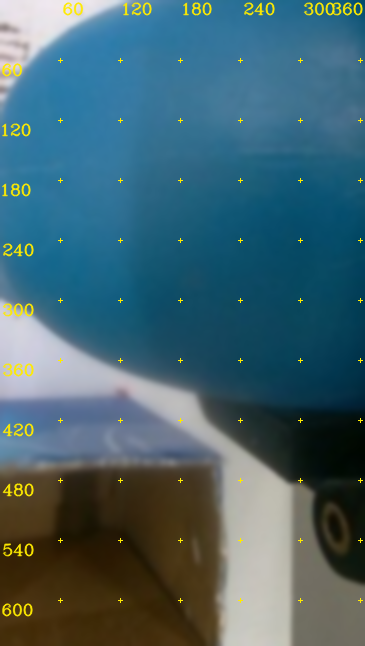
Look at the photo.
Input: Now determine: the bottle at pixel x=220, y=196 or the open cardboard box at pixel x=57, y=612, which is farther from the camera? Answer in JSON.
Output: {"estimate": "open cardboard box"}
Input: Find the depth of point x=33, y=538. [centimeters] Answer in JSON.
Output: {"estimate_cm": 37.4}
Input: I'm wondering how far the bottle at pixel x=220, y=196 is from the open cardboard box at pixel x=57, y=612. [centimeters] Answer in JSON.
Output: {"estimate_cm": 28.4}
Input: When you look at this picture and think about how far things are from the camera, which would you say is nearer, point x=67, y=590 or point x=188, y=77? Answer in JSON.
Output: {"estimate": "point x=188, y=77"}
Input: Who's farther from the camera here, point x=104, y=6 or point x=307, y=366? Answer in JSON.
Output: {"estimate": "point x=104, y=6"}
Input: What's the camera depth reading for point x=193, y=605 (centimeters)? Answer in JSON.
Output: {"estimate_cm": 27.8}
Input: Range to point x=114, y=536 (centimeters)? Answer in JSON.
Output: {"estimate_cm": 38.1}
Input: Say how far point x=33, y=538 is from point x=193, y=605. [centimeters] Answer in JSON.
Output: {"estimate_cm": 14.3}
